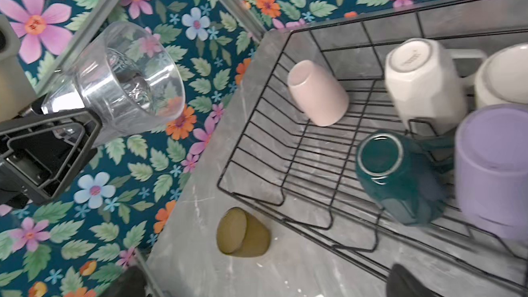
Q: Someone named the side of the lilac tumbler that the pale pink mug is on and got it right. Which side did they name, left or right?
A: left
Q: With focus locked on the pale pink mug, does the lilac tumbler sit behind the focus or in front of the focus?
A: in front of the focus
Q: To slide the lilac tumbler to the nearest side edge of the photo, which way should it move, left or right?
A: right
